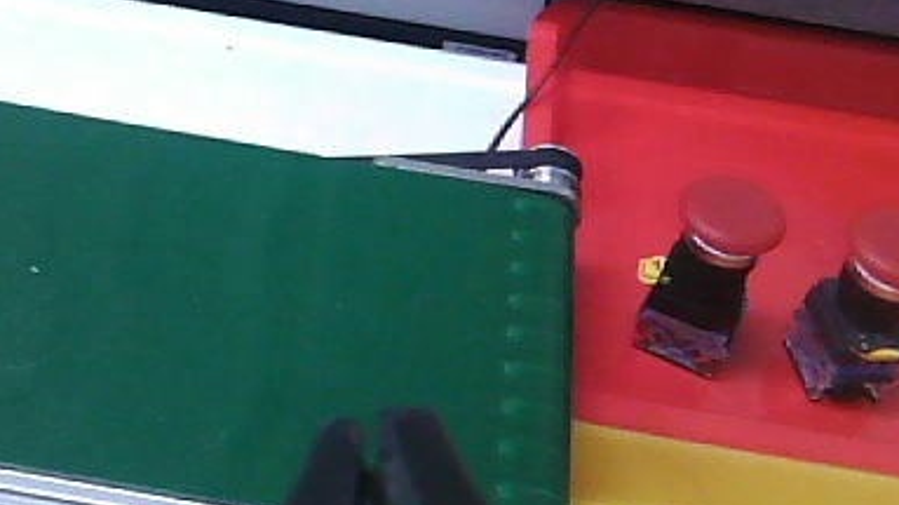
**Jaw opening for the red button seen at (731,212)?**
around 3.7 cm

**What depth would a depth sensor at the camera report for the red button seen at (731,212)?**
around 41.8 cm

